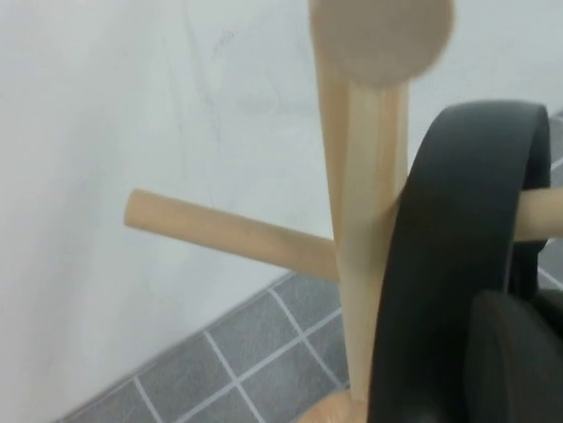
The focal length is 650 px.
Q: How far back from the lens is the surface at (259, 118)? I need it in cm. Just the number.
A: 33.3
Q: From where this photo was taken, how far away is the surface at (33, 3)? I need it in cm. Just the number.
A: 25.0
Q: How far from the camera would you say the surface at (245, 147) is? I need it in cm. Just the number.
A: 33.9
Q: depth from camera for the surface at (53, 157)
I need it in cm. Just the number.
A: 28.7
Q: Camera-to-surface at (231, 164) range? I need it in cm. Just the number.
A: 34.0
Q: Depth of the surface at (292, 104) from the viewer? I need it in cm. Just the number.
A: 34.1
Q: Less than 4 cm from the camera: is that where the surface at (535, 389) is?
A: nope
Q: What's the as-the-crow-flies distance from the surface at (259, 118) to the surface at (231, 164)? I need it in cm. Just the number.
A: 2.8
